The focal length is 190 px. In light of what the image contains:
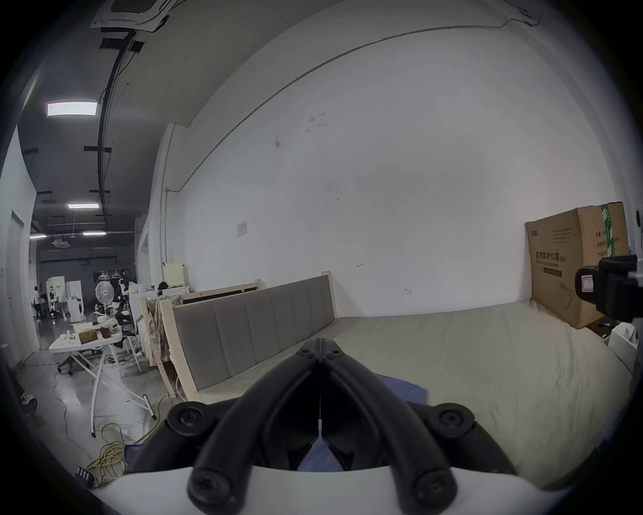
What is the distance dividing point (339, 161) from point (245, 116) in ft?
6.255

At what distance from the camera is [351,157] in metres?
1.395

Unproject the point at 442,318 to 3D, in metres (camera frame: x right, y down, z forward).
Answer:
(0.731, 0.366, 0.968)

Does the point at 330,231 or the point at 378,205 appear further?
the point at 330,231

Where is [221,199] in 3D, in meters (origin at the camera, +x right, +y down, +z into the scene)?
(-1.445, -0.845, 2.416)

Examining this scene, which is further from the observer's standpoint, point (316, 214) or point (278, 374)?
point (316, 214)

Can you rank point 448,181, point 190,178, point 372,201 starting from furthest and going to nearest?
point 190,178
point 372,201
point 448,181

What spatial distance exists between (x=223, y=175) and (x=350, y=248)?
7.382 ft

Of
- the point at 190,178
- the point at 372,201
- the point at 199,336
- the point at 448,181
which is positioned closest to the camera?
the point at 199,336

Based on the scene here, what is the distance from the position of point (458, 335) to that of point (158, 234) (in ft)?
16.496

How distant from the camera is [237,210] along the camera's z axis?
2.185m

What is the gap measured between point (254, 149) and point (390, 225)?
1890mm

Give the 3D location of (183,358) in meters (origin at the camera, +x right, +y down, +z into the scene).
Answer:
(-0.516, 0.373, 0.522)

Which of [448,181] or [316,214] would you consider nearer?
[448,181]

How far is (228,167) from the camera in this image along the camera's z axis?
2318 mm

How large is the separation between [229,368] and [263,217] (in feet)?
5.183

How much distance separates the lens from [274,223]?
185.4 cm

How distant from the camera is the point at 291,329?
103.1 cm

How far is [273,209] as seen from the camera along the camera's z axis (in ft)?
6.091

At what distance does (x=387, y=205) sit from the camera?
1273mm

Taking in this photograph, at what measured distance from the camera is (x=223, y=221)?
238.7cm

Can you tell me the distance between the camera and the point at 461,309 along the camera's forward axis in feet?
3.292

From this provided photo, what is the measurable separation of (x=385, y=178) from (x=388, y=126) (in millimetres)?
454
